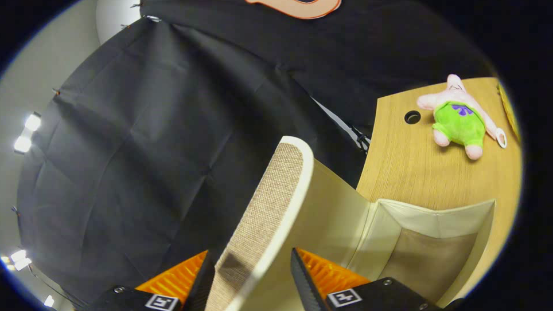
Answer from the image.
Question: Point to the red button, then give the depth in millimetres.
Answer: no red button in view

Question: Point to the table, then give the depth in millimetres.
Answer: 411,166, 408 millimeters

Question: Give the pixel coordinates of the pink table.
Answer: no pink table visible

